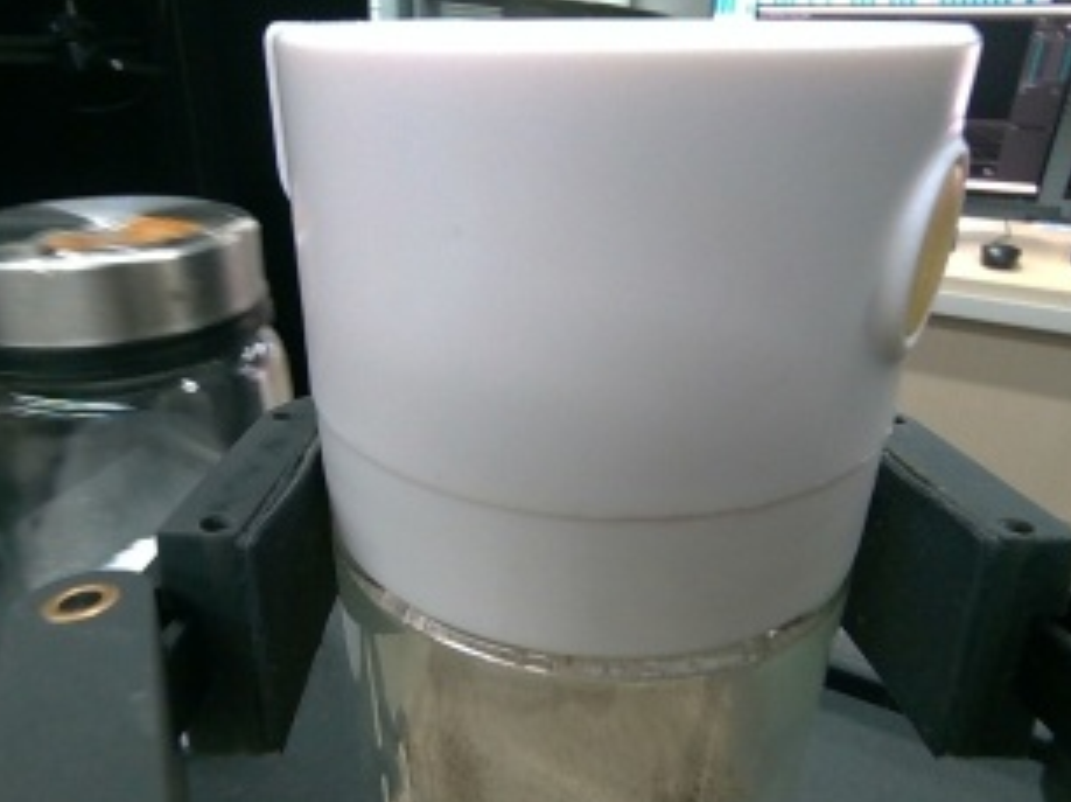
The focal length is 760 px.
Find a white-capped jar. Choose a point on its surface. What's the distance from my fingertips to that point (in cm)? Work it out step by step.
Where the fingertips would meet: pixel (570, 437), depth ~ 11.2 cm
White-capped jar: pixel (610, 323), depth ~ 5.3 cm
Forward = object depth - fingertip depth = 5.3 - 11.2 = -5.9 cm
Right of the fingertips ~ -0.2 cm
Down from the fingertips ~ -1.1 cm
Straight-line distance = sqrt(forward**2 + right**2 + down**2) = sqrt((-5.9)**2 + (-0.2)**2 + (-1.1)**2) = 6.0 cm
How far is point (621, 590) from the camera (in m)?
0.064
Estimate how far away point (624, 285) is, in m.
0.052
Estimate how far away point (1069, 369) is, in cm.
131.1
